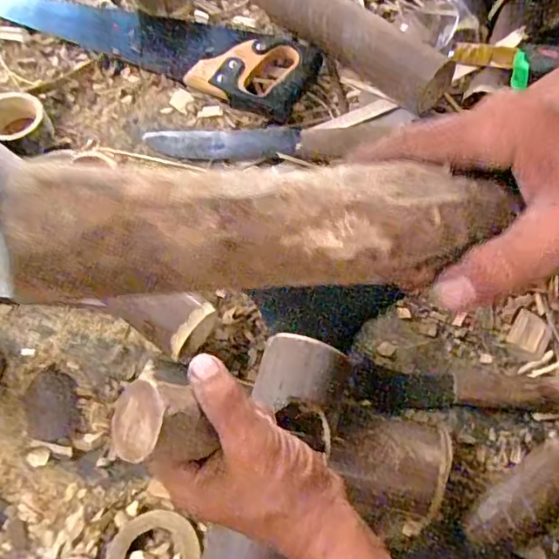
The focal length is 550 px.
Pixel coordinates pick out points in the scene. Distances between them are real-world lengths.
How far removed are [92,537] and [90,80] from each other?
1.639ft

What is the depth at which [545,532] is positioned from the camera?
0.507 metres

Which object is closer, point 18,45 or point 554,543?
point 554,543

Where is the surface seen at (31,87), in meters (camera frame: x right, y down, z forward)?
(-0.296, -0.230, 0.656)

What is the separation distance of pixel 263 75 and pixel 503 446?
1.643ft

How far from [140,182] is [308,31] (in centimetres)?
55.7

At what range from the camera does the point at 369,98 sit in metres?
0.675

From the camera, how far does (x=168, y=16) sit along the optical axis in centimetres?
70.2

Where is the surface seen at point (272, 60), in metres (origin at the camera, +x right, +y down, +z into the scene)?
(-0.009, -0.266, 0.658)

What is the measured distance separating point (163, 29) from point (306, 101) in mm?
209

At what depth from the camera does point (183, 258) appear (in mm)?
192

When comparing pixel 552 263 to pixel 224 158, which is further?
pixel 224 158

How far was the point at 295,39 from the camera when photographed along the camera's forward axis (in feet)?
2.257

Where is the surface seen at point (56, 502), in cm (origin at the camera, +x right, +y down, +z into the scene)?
(-19.5, 19.4, 50.1)

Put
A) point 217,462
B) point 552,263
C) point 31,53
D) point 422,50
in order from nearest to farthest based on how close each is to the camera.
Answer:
point 552,263 < point 217,462 < point 422,50 < point 31,53

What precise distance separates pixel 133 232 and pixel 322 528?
20.7 cm

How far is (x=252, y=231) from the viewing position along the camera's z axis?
19.4 centimetres

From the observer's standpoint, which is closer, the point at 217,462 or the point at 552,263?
the point at 552,263

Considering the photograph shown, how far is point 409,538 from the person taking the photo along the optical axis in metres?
0.506

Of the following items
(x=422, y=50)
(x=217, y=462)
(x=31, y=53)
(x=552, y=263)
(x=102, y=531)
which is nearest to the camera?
(x=552, y=263)

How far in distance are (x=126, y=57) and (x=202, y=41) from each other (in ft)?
0.315

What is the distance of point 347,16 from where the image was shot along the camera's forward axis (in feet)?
2.060

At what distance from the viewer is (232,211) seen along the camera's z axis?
19.4 centimetres
